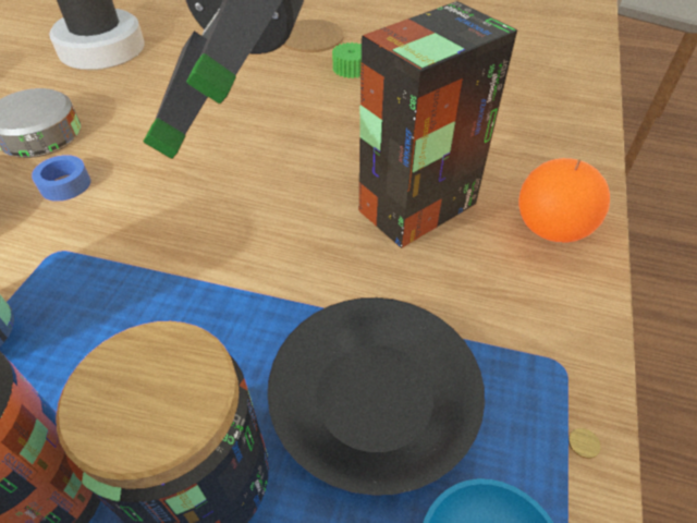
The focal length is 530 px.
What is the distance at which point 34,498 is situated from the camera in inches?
10.83

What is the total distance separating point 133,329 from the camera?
275mm

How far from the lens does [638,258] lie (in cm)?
135.9

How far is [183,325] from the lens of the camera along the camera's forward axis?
27.7 cm

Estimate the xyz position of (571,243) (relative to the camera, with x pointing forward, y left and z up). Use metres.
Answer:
(0.480, -0.202, 0.016)

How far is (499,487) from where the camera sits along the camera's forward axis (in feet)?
1.05

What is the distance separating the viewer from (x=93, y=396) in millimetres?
251

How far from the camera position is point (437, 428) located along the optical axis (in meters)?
0.35

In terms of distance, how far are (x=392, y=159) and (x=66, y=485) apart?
305mm

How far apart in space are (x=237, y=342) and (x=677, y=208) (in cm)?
148.9

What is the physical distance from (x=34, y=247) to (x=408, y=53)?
1.195 feet

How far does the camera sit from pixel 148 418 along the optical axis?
0.24m

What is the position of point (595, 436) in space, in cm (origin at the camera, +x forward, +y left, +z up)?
(35.7, -16.7, -11.8)

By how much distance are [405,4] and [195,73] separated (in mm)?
641

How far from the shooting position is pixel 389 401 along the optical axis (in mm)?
373

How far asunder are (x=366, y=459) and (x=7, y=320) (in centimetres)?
28.9

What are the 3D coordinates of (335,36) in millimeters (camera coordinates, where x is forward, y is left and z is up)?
(733, 17, 310)

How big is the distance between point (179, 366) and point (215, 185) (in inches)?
11.98

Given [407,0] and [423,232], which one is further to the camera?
[407,0]
